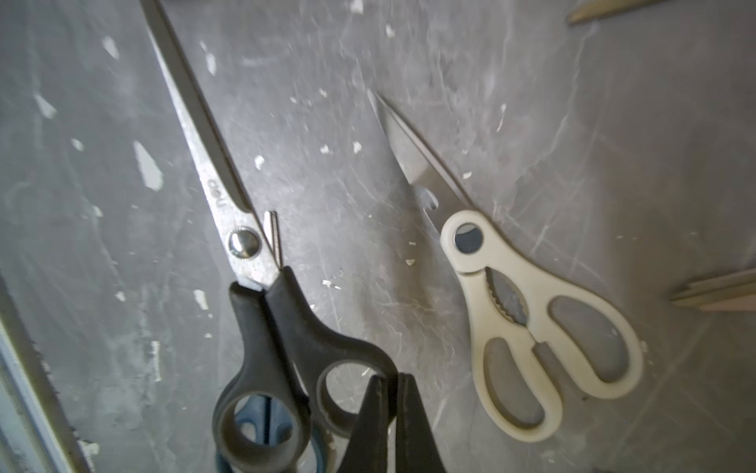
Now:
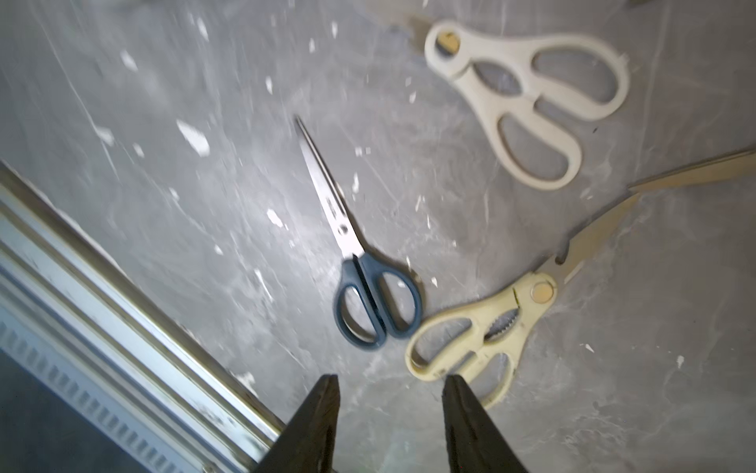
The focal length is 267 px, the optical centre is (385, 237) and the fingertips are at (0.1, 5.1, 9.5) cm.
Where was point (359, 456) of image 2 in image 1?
out of view
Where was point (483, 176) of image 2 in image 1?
[449, 380]
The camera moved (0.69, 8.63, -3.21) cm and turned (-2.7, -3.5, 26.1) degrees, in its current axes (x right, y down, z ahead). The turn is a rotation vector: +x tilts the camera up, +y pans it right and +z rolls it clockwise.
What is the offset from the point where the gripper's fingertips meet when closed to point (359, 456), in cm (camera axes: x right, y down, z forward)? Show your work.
Same point in image 1: out of view, so can't triangulate
Depth by eye ≈ 24.5 cm
Right of the camera ≈ -2.4 cm
Down from the camera ≈ 18.8 cm
Offset = (right, down, depth) - fingertips = (-2.4, 18.8, 24.5) - (0.1, 5.1, 9.5) = (-2.5, 13.7, 15.0) cm
Would closing now pinch that exact spot? no
